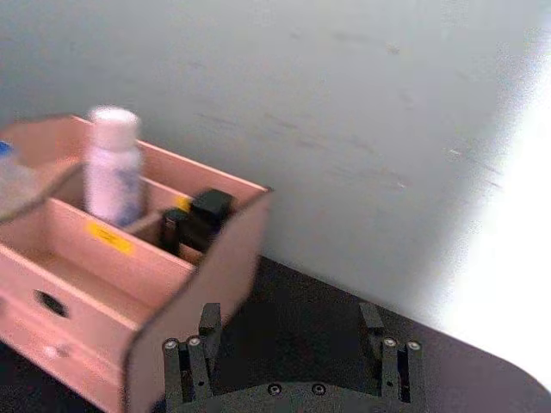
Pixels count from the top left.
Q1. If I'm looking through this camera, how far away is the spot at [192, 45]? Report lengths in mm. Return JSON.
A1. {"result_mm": 427}

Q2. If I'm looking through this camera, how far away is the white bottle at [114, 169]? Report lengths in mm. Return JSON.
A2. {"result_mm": 279}

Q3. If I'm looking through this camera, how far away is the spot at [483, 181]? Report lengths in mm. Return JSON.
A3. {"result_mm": 353}

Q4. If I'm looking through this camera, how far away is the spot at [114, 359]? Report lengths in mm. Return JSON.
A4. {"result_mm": 239}

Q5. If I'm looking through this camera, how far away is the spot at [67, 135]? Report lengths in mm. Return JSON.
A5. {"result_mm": 420}

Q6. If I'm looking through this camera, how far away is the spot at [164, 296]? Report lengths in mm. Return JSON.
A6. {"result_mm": 281}

